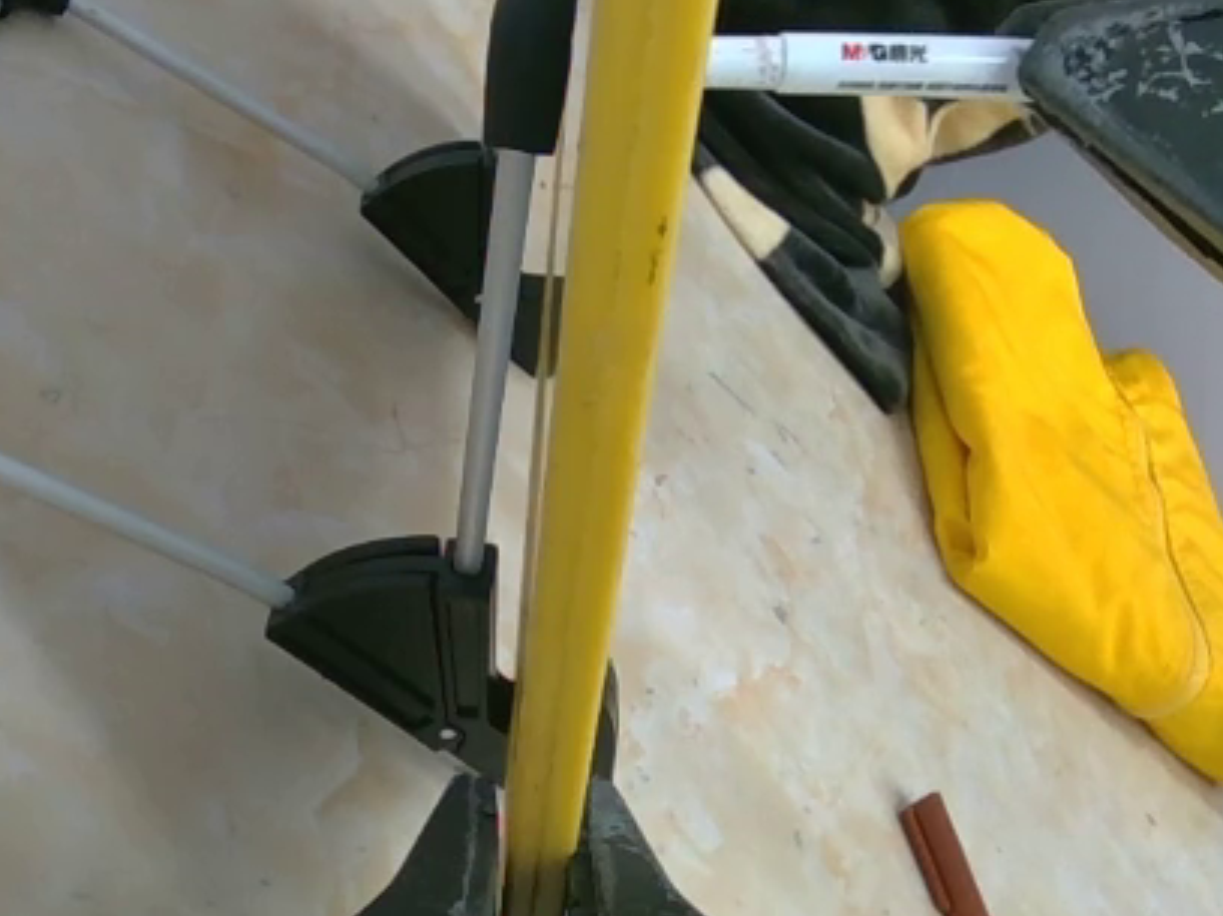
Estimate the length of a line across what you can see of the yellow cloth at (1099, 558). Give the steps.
Actual size ≈ 29.5 cm
Opposite edges: (933, 207), (1199, 769)
Size in the image = √((1199 − 933)² + (769 − 207)²) = 622 px
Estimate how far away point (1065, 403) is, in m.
0.612
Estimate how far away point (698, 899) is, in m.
0.299
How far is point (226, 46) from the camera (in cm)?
34.8
